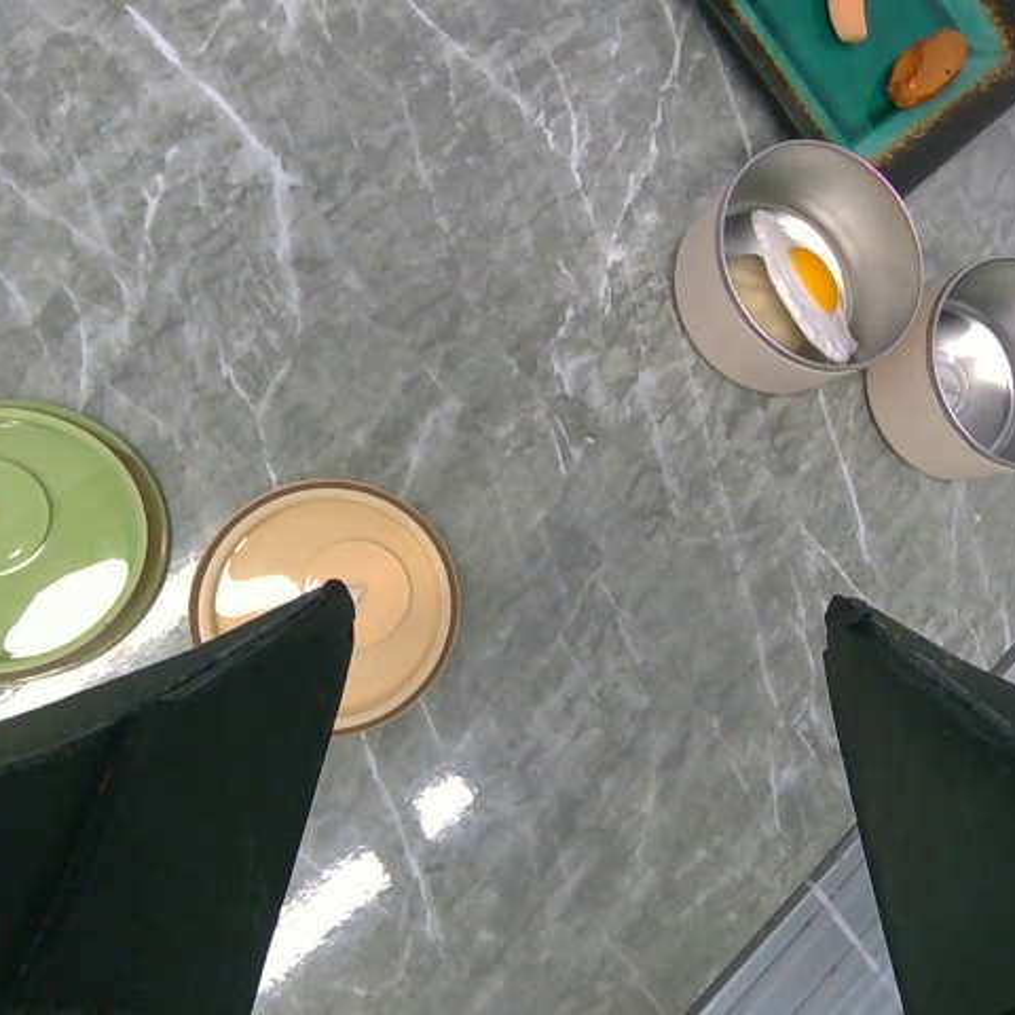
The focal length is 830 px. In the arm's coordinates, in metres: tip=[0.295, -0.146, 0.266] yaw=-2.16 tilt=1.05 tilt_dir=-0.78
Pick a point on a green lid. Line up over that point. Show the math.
Green lid: at (45, 512)
Spot straight below the gripper: (438, 619)
Offset right in the image ≈ -0.159 m
Offset up in the image ≈ 0.039 m
Image right, in the arm's axes = (cos(yaw), sin(yaw)) = (cos(-2.16), sin(-2.16)) = (-0.556, -0.831)
Image up, in the arm's axes = (-sin(yaw), cos(yaw)) = (0.831, -0.556)
Move = offset right × image right + offset up × image up = -0.159 × (-0.556, -0.831) + 0.039 × (0.831, -0.556) = (0.121, 0.110) m
New position = tip + move = (0.295, -0.146) + (0.121, 0.110) = (0.416, -0.036) m
Length of the move = √(0.121² + 0.110²) = 0.164 m
Lined up before the move (within 0.02 m)? 0.164 ≥ 0.02, so no
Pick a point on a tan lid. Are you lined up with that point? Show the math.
Tan lid: at (309, 533)
Spot straight below the gripper: (438, 619)
Offset right in the image ≈ -0.057 m
Offset up in the image ≈ 0.037 m
Image right, in the arm's axes = (cos(yaw), sin(yaw)) = (cos(-2.16), sin(-2.16)) = (-0.556, -0.831)
Image up, in the arm's axes = (-sin(yaw), cos(yaw)) = (0.831, -0.556)
Move = offset right × image right + offset up × image up = -0.057 × (-0.556, -0.831) + 0.037 × (0.831, -0.556) = (0.062, 0.027) m
New position = tip + move = (0.295, -0.146) + (0.062, 0.027) = (0.357, -0.119) m
Length of the move = √(0.062² + 0.027²) = 0.068 m
Lined up (within 0.02 m)? 0.068 ≥ 0.02, so no
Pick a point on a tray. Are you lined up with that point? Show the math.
Tray: at (825, 83)
Spot straight below the gripper: (438, 619)
Offset right in the image ≈ 0.206 m
Offset up in the image ≈ 0.309 m
Image right, in the arm's axes = (cos(yaw), sin(yaw)) = (cos(-2.16), sin(-2.16)) = (-0.556, -0.831)
Image up, in the arm's axes = (-sin(yaw), cos(yaw)) = (0.831, -0.556)
Move = offset right × image right + offset up × image up = 0.206 × (-0.556, -0.831) + 0.309 × (0.831, -0.556) = (0.142, -0.343) m
New position = tip + move = (0.295, -0.146) + (0.142, -0.343) = (0.437, -0.489) m
Length of the move = √(0.142² + (-0.343)²) = 0.371 m
Lined up (within 0.02 m)? 0.371 ≥ 0.02, so no
